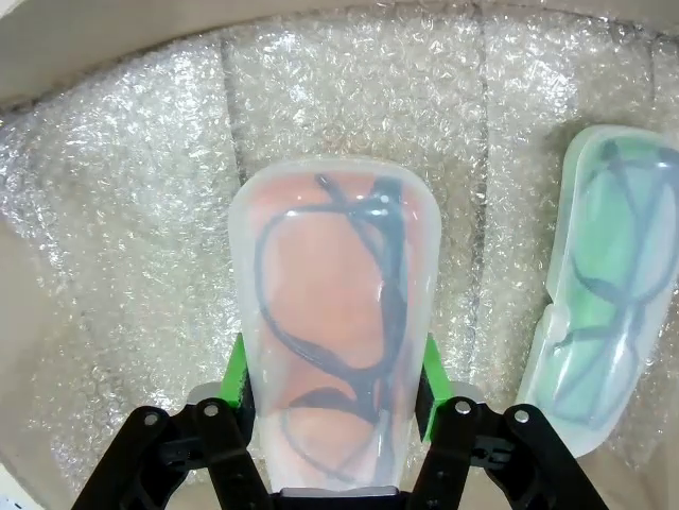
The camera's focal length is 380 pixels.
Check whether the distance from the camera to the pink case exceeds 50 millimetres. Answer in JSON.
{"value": true}
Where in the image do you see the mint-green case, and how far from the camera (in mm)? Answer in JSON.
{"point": [610, 276], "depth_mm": 126}
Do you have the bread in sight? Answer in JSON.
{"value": false}
